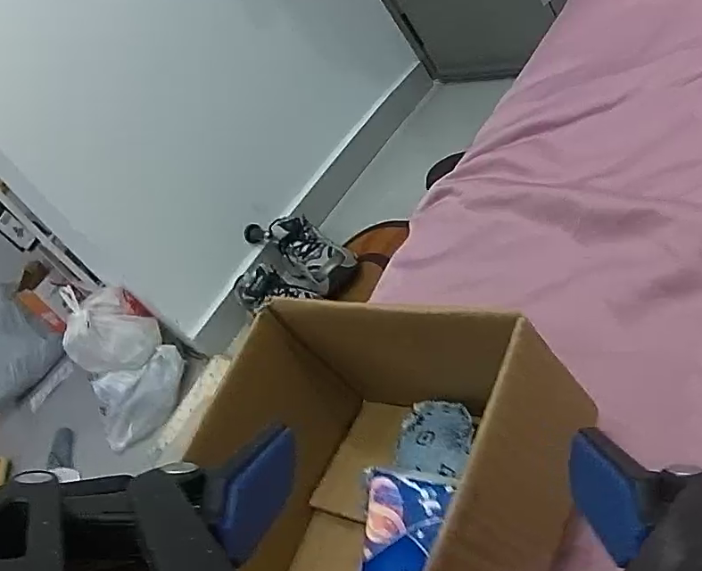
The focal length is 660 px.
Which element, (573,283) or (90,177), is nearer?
(573,283)

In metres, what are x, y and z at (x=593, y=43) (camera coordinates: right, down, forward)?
(0.196, -0.201, 0.497)

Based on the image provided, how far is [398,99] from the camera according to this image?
5.329 feet

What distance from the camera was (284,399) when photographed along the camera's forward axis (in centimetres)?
34.7

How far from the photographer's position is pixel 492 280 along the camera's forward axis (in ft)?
1.285

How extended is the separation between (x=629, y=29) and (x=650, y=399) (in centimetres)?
34.0

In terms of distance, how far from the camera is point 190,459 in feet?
0.992

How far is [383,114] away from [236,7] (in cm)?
46.2

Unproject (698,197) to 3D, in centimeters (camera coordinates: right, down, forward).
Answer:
(19.1, -4.9, 33.1)

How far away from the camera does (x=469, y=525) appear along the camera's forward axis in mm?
207

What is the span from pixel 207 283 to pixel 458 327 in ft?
3.904

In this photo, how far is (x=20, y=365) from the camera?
1.828 m

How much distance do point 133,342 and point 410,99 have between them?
901 mm

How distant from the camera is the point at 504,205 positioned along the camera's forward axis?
1.399 feet

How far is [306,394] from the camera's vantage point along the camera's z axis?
1.172 feet

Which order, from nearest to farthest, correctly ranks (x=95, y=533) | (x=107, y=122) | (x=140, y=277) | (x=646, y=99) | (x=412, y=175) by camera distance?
(x=95, y=533) < (x=646, y=99) < (x=107, y=122) < (x=140, y=277) < (x=412, y=175)

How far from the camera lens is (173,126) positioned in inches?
51.21

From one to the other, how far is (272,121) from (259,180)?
0.134 m

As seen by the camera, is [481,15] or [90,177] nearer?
[90,177]

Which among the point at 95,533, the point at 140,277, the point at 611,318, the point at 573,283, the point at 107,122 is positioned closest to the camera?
the point at 95,533

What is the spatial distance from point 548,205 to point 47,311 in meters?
1.609

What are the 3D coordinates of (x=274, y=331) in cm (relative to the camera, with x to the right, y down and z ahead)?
(-4.0, 2.4, 34.3)

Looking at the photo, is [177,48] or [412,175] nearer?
[177,48]
